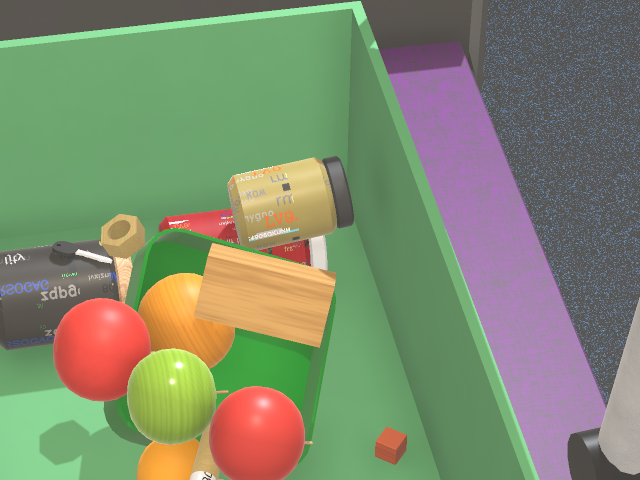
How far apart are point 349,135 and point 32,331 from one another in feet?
1.17

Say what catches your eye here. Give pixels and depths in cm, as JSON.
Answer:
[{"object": "block", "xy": [390, 445], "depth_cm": 197.1}, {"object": "jar", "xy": [52, 289], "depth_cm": 202.3}]

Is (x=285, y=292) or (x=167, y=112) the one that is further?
(x=167, y=112)

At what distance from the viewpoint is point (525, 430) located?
201.7cm

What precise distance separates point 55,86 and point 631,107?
57.99 inches

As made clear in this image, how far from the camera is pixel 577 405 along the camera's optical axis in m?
2.04

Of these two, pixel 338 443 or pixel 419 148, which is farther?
pixel 419 148

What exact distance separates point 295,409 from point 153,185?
1.385 ft

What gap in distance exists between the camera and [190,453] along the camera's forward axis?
1.86 meters

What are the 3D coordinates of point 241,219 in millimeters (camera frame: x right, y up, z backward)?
(-67, 17, -2019)

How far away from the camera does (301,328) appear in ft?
6.06

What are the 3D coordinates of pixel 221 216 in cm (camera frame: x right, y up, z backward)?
(-8.7, 2.1, -209.2)

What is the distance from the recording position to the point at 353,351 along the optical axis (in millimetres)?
2080

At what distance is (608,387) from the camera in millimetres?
2971

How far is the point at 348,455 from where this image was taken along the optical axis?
198.8 cm

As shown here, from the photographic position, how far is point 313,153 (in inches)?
86.31

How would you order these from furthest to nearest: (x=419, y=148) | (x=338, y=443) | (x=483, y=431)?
(x=419, y=148) → (x=338, y=443) → (x=483, y=431)

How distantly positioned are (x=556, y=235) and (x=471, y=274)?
103.7 cm
